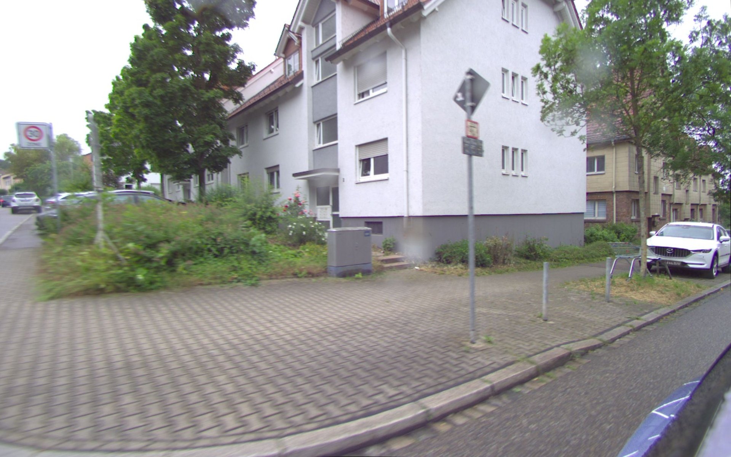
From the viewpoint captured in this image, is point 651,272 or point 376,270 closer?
point 376,270

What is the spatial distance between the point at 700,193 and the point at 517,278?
34851mm

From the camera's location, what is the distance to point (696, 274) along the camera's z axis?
461 inches

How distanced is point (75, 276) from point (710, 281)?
14914 millimetres

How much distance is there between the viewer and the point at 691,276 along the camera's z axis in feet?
37.0

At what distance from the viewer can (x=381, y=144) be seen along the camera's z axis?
492 inches

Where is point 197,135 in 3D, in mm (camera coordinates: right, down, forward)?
(-7013, -3639, 16184)

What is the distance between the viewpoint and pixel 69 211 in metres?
9.30

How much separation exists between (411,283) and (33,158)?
71.9 metres

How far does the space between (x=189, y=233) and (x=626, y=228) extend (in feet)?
73.5

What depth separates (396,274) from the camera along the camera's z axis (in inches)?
375

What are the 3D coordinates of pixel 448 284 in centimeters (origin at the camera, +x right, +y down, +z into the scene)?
(198, 130, 850)

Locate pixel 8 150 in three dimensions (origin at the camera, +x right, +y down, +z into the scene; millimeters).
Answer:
(-8777, -1759, 9418)

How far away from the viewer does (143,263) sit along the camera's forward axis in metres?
6.89

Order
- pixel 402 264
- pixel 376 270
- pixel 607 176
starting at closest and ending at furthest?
1. pixel 376 270
2. pixel 402 264
3. pixel 607 176

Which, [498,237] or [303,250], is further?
[498,237]

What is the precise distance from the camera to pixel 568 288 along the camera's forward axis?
8.49 m

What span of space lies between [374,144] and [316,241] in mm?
3913

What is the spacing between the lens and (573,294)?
308 inches

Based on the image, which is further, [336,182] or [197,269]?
[336,182]

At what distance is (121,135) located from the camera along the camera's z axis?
22904mm

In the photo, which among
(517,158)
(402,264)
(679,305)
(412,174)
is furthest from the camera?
(517,158)

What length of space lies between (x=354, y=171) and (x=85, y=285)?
895 centimetres
